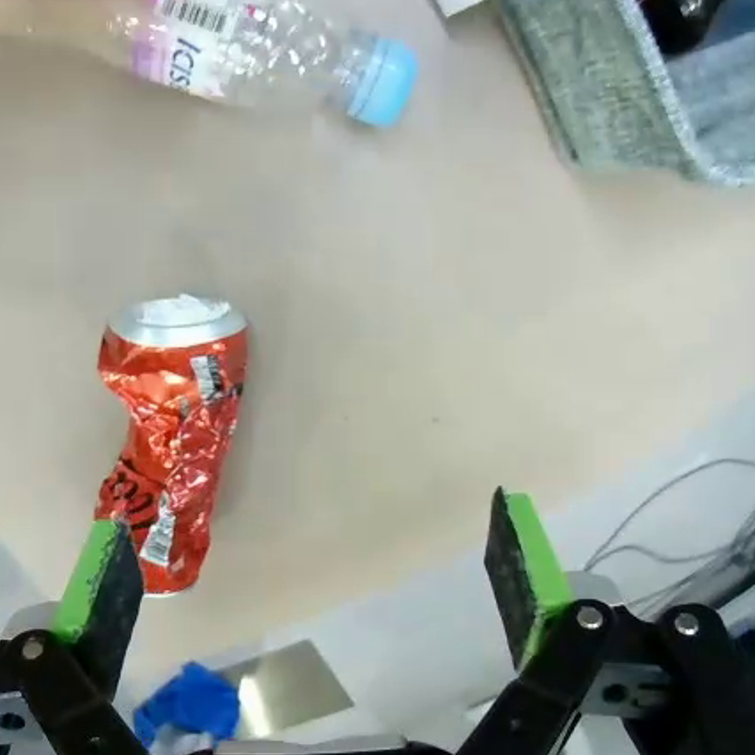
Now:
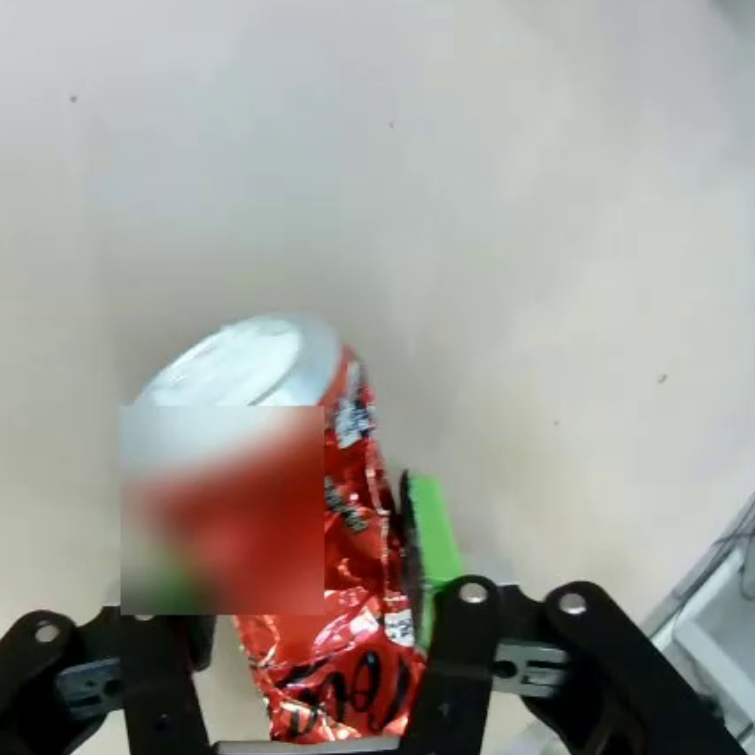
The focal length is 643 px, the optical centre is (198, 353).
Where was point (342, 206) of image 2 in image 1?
[251, 249]
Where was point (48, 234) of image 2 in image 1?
[86, 212]
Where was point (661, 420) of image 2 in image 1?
[431, 446]
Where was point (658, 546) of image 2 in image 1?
[414, 532]
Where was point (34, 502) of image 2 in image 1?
[31, 356]
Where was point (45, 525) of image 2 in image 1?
[33, 372]
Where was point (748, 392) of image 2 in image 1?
[513, 457]
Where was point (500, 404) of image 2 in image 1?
[315, 392]
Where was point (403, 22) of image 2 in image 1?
[325, 154]
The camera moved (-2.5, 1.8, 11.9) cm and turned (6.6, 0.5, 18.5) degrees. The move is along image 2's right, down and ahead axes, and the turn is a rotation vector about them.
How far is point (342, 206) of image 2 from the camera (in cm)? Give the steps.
Match in image 1: (251, 249)
Lens distortion: small
With the camera's turn undone = (251, 249) rotated by (-6.6, -0.5, -18.5) degrees = (221, 312)
Shift in x = 221 − 342 = -121 px
Pixels from centre = 221 − 198 = 23 px
Depth = (focal length × move right − pixels from centre × move ahead) / shift = (643 × (-2.5) − 23 × 11.9) / (-121) = (-1607.5 − 273.7) / (-121) = -1881.2 / (-121) = 15.5 cm
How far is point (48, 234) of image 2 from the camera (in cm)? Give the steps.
Match in image 1: (86, 212)
Lens distortion: small
With the camera's turn undone = (86, 212) rotated by (-6.6, -0.5, -18.5) degrees = (55, 329)
Shift in y = 329 − 234 = 95 px
Pixels from centre = 329 − 353 = -24 px
Depth = (focal length × move down − pixels from centre × move ahead) / shift = (643 × 1.8 − (-24) × 11.9) / 95 = (1157.4 − (-285.6)) / 95 = 1443 / 95 = 15.2 cm
